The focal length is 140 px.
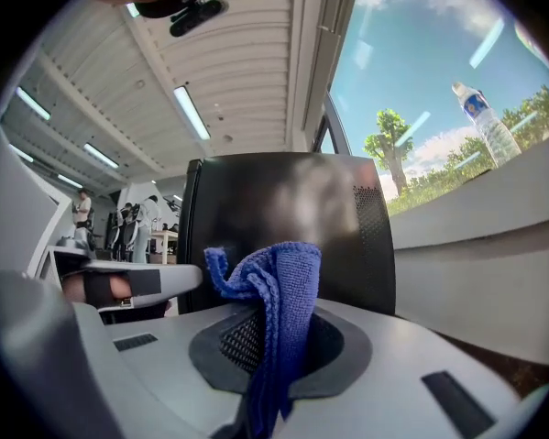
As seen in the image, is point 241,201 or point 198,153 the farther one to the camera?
point 198,153

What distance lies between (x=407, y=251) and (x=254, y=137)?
3.57m

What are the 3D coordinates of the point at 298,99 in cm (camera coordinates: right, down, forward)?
(36.7, -200.1, 186.9)

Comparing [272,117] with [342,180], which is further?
[272,117]

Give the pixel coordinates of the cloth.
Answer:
(273, 330)

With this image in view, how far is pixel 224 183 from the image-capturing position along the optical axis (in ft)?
0.74

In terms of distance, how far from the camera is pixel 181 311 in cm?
17.6

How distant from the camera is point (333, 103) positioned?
135.4cm

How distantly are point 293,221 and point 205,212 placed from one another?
5.63 inches

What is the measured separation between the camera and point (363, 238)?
0.639ft

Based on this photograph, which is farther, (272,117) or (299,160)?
(272,117)

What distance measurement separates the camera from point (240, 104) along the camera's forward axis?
7.104 feet

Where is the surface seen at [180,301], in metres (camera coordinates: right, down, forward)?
(-0.155, 0.131, 0.179)

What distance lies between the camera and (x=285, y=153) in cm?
23.7

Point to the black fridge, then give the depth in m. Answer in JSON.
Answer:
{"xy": [289, 203], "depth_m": 0.215}

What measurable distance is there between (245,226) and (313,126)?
7.222 feet

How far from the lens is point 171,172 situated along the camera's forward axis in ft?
12.12

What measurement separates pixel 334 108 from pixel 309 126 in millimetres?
812

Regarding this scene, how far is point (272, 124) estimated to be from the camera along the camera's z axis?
2691 millimetres
